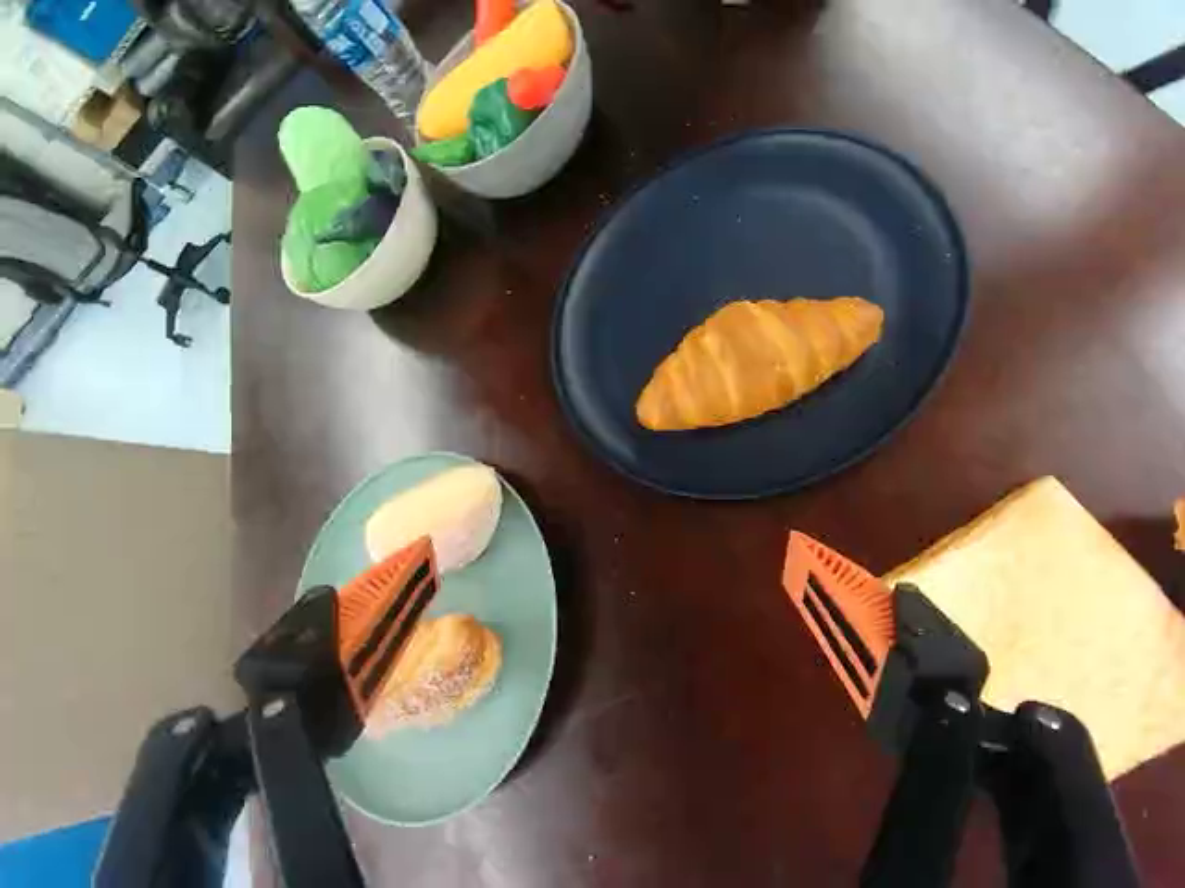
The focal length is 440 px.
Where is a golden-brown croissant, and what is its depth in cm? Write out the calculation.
Location: (760, 361)
Opposite edges: (645, 384), (883, 325)
Apparent size = √((883 − 645)² + (384 − 325)²) = 245 px
Actual size ≈ 13.4 cm
Depth = focal length × actual size / apparent size = 440 × 13.4 / 245 = 24.1 cm
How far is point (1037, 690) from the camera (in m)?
0.180
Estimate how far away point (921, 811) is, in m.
0.082
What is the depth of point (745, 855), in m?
0.222
